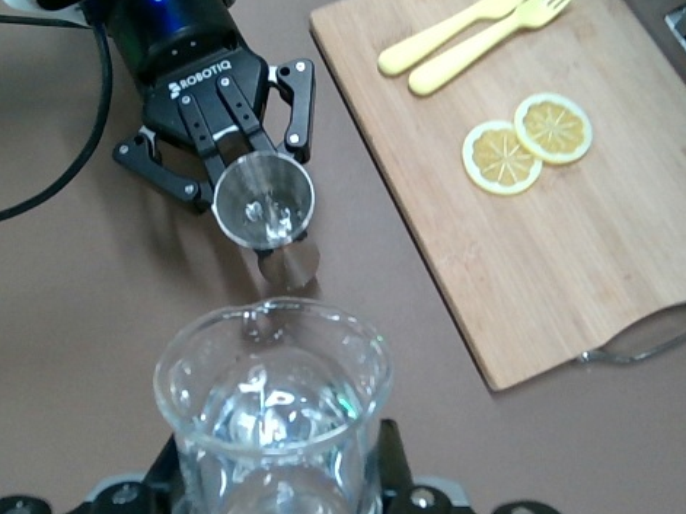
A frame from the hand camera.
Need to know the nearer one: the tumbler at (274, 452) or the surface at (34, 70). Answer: The tumbler at (274, 452).
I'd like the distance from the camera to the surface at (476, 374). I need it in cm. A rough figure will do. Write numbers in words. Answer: Thirty-nine centimetres.
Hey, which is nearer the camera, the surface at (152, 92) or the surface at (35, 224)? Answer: The surface at (152, 92).
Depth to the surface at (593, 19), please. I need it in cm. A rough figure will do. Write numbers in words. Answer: Forty-five centimetres.
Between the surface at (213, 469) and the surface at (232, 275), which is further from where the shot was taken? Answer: The surface at (232, 275).
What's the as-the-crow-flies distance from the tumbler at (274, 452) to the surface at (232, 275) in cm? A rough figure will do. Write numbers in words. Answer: Thirty-one centimetres.
